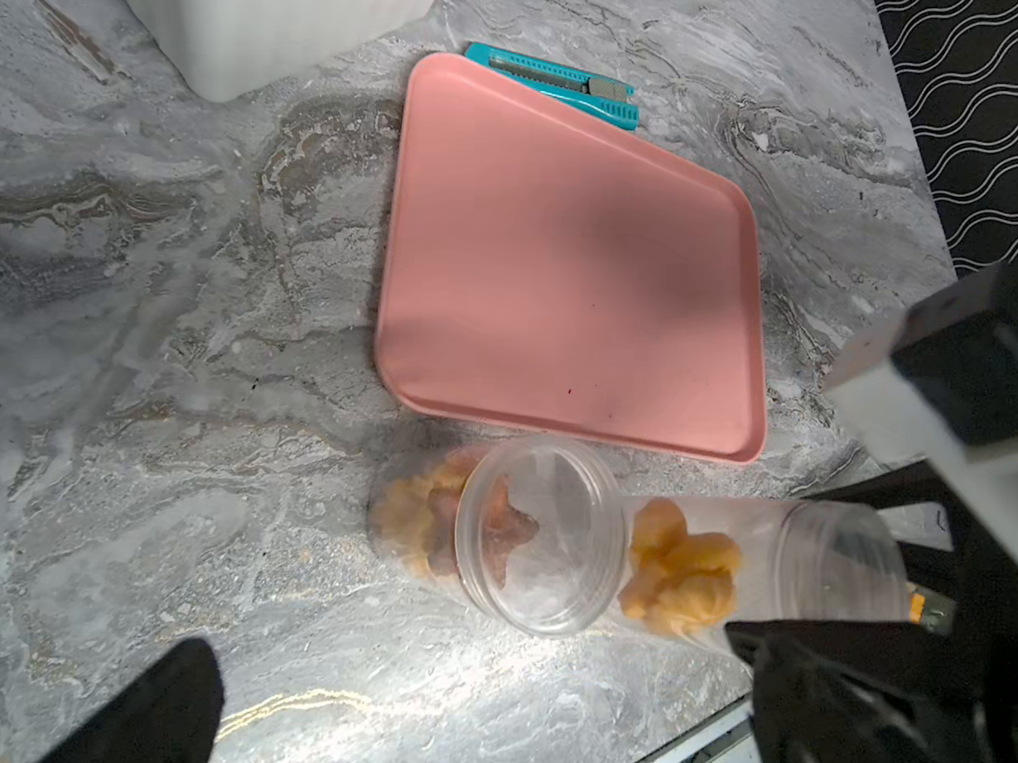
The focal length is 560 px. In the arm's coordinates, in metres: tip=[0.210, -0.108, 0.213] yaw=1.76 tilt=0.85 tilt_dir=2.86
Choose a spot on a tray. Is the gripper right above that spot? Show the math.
Tray: at (567, 262)
Where the gripper would land: (296, 581)
Offset right in the picture ≈ 0.160 m
Offset up in the picture ≈ 0.184 m
Picture right, in the arm's axes = (cos(yaw), sin(yaw)) = (cos(1.76), sin(1.76)) = (-0.188, 0.982)
Picture up, in the arm's axes = (-sin(yaw), cos(yaw)) = (-0.982, -0.188)
Move = offset right * picture right + offset up * picture up = 0.160 * (-0.188, 0.982) + 0.184 * (-0.982, -0.188) = (-0.211, 0.123) m
New position = tip + move = (0.210, -0.108) + (-0.211, 0.123) = (-0.001, 0.015) m
Distance to move = sqrt((-0.211)^2 + 0.123^2) = 0.244 m
Lined up (within 0.02 m)? 0.244 >= 0.02, so no
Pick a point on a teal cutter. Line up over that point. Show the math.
Teal cutter: at (553, 77)
Where the gripper would land: (296, 581)
Offset right in the picture ≈ 0.149 m
Offset up in the picture ≈ 0.314 m
Picture right, in the arm's axes = (cos(yaw), sin(yaw)) = (cos(1.76), sin(1.76)) = (-0.188, 0.982)
Picture up, in the arm's axes = (-sin(yaw), cos(yaw)) = (-0.982, -0.188)
Move = offset right * picture right + offset up * picture up = 0.149 * (-0.188, 0.982) + 0.314 * (-0.982, -0.188) = (-0.336, 0.087) m
New position = tip + move = (0.210, -0.108) + (-0.336, 0.087) = (-0.126, -0.021) m
Distance to move = sqrt((-0.336)^2 + 0.087^2) = 0.347 m
Lined up before the move (within 0.02 m)? 0.347 >= 0.02, so no
